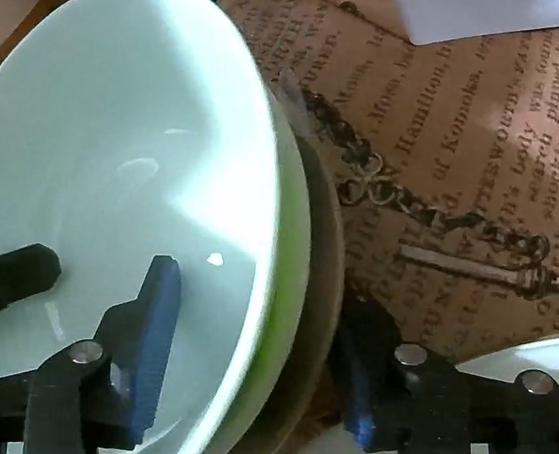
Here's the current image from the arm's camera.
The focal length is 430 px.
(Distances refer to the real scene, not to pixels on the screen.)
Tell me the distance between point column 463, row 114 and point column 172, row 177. 11.8 centimetres
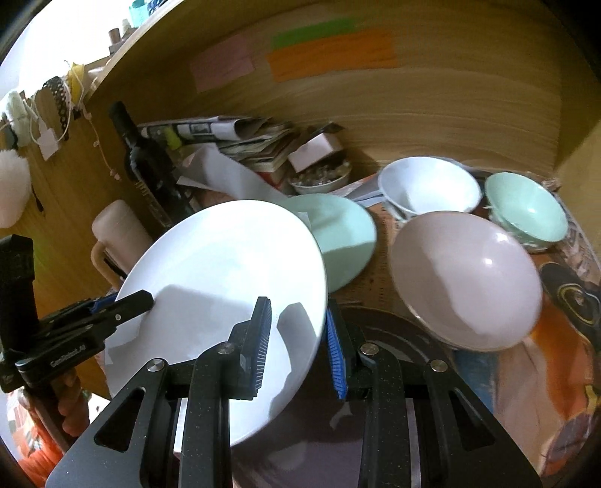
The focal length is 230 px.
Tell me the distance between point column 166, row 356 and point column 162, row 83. 54.5 centimetres
